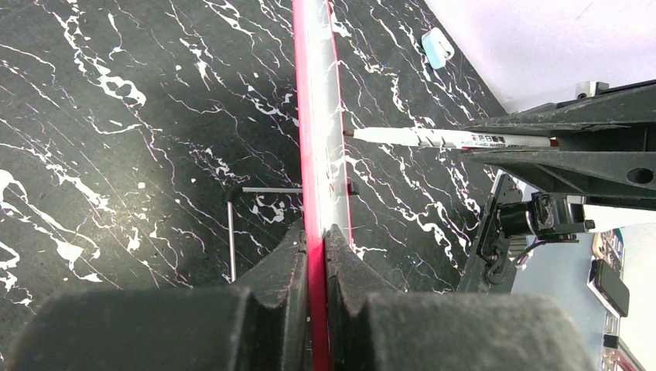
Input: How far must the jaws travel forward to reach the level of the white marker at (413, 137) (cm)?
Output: 6.1cm
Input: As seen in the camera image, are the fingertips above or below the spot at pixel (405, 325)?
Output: above
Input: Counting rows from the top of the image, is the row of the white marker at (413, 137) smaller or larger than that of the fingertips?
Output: smaller
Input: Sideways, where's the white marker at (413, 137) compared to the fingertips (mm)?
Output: right 54mm
